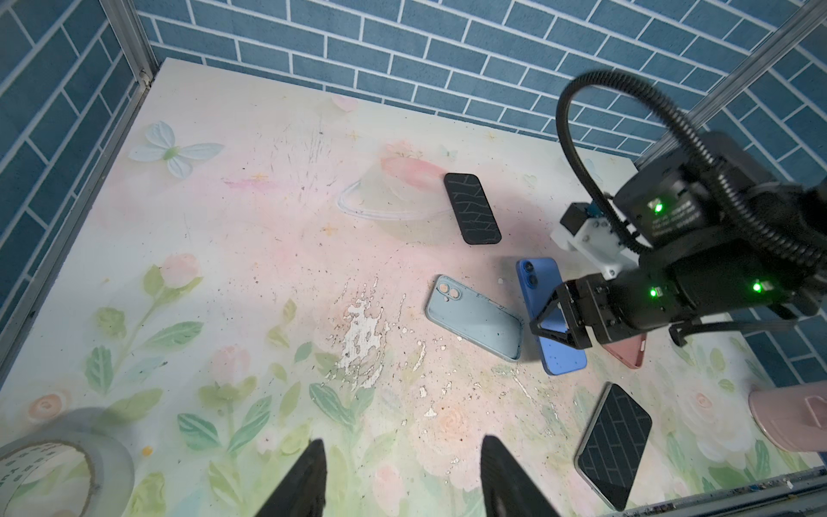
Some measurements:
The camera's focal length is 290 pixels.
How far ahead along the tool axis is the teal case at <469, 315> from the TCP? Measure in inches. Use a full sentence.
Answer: Along the tool axis, the teal case at <469, 315> sits beyond the tool tip by 11.9 in.
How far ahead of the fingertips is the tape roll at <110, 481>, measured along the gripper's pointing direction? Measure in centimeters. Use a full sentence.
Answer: In the gripper's forward direction, the gap from the tips to the tape roll at <110, 481> measures 8.3 cm.
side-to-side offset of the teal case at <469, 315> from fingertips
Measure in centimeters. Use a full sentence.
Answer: Compared with the fingertips, the teal case at <469, 315> sits off to the side by 10.5 cm to the right.
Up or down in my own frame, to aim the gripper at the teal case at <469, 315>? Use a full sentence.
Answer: In the gripper frame, pointing straight at the teal case at <469, 315> requires the gripper to move down.
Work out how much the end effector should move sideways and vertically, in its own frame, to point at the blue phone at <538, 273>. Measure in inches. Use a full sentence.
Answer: To center the blue phone at <538, 273> on the tool axis, the gripper moves 7.5 in to the right and 3.2 in down.
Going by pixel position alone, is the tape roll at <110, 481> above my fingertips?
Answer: Nope.
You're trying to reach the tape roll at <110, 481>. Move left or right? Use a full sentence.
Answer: The side of the gripper that the tape roll at <110, 481> is on is the left.
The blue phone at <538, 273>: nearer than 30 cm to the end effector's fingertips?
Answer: nope
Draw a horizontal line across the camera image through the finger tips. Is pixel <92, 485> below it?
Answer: Yep.
